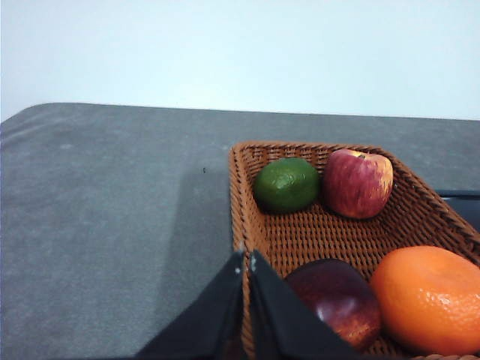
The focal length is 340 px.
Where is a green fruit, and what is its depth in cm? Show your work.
Position in the image: (286, 185)
Endpoints: (252, 186), (319, 186)
Apparent size = 319 − 252 = 67 px
Real size ≈ 7.1 cm
Depth = focal length × real size / apparent size = 340 × 7.1 / 67 = 36.0 cm
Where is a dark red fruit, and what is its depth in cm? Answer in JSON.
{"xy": [337, 298], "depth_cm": 19.9}
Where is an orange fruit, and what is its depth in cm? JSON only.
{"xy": [427, 298], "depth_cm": 20.7}
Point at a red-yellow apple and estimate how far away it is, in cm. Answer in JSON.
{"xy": [358, 182], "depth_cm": 33.6}
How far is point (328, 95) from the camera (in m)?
0.739
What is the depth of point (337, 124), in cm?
69.6
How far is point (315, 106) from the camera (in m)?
0.749
